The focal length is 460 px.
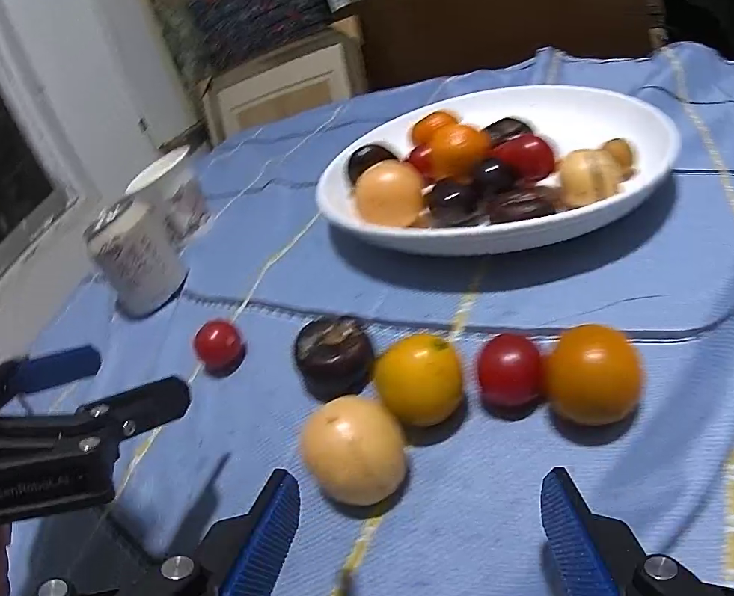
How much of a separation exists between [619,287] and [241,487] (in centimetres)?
21.0

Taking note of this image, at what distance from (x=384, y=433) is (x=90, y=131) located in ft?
5.112

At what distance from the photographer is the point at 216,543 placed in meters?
0.081

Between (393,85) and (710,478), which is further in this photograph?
(393,85)

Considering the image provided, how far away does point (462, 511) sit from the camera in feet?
0.501

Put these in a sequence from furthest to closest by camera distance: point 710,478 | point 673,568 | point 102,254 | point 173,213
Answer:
point 173,213, point 102,254, point 710,478, point 673,568

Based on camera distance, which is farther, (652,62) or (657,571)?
(652,62)

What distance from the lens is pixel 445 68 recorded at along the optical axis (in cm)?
122.9

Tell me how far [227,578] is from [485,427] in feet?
0.426

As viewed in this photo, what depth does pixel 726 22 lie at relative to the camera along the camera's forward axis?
723 mm

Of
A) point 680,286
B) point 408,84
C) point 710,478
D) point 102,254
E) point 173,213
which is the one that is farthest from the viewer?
point 408,84

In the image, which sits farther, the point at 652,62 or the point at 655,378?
the point at 652,62

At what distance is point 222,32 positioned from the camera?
1.490 m

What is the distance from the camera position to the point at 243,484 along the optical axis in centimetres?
19.9

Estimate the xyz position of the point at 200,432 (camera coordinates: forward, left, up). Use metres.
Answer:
(0.236, 0.094, -0.071)

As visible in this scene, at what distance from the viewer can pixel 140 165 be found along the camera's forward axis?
1435 millimetres

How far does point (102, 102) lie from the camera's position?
1.268m

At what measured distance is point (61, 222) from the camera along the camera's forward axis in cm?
121.9

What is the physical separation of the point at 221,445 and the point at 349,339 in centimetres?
8.8

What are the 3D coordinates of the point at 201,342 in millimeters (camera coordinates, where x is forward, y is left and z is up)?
(260, 98, -24)

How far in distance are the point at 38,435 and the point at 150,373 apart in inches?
7.30

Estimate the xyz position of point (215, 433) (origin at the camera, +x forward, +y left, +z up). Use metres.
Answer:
(0.231, 0.083, -0.070)

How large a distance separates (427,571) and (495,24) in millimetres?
1330
